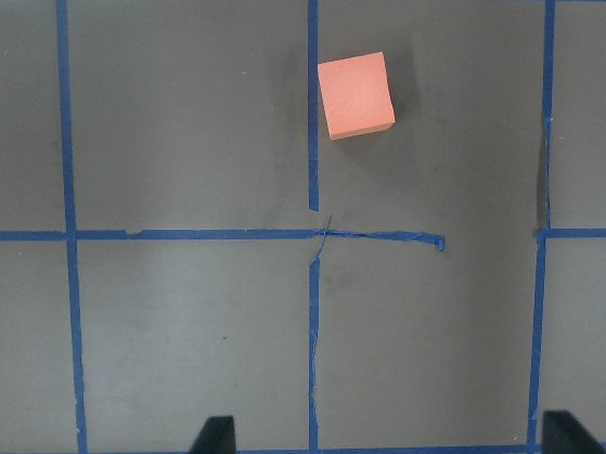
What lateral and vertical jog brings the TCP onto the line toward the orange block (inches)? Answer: That's 0.4 inches to the left and 6.6 inches up.
